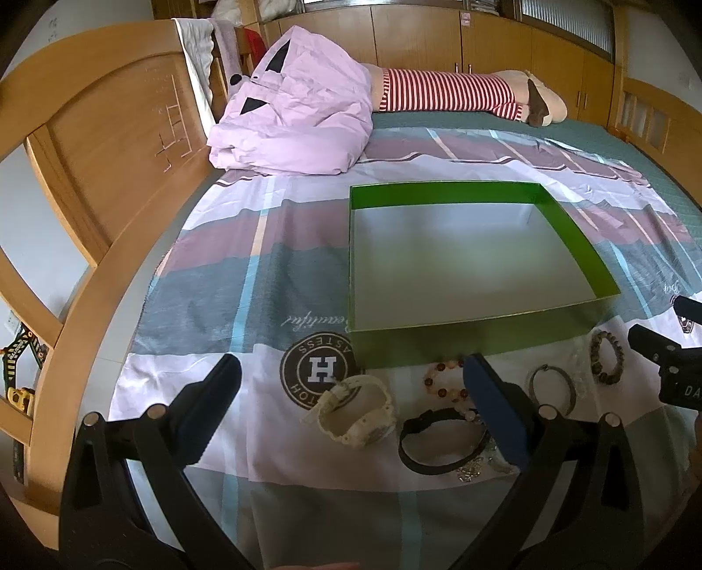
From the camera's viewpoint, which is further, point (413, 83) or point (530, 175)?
point (413, 83)

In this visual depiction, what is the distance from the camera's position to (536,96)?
0.662 m

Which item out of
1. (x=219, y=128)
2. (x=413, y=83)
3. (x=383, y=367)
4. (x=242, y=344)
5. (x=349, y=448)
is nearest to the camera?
(x=349, y=448)

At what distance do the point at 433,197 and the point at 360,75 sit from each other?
572 millimetres

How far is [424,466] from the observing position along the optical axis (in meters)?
0.160

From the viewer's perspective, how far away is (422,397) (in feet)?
0.713

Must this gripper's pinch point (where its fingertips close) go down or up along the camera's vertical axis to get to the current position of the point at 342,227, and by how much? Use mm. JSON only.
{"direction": "up", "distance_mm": 110}

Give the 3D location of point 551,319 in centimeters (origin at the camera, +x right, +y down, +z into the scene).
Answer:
(17.6, 3.6, 18.7)

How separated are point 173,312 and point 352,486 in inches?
12.30

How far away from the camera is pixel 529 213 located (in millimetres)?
333

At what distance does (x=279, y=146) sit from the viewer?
1.475ft

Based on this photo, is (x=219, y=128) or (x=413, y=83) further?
(x=413, y=83)

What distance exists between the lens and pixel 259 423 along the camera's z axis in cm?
19.9

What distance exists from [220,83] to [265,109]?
0.275 m

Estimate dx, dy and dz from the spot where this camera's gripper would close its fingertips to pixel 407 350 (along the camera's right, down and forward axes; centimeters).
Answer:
(4.8, 2.5, 8.8)

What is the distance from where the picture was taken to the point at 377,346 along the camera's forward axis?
215 millimetres

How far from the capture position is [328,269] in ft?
1.102

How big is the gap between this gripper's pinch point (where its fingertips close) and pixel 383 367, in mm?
124

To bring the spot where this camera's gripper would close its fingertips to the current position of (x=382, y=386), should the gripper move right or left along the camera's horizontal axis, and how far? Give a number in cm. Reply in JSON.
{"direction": "right", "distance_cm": 2.6}

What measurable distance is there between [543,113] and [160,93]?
3.891 feet

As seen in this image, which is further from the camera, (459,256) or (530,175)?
(530,175)

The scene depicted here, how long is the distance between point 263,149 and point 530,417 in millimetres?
532

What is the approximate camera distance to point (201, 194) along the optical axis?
0.529 m

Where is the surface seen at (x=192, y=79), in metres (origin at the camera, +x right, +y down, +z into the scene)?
(-0.373, -0.471, 0.420)

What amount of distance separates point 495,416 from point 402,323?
19.8cm

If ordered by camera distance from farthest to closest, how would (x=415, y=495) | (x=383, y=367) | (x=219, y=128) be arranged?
(x=219, y=128), (x=383, y=367), (x=415, y=495)

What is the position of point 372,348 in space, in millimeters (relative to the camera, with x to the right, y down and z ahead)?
(18, 57, 217)
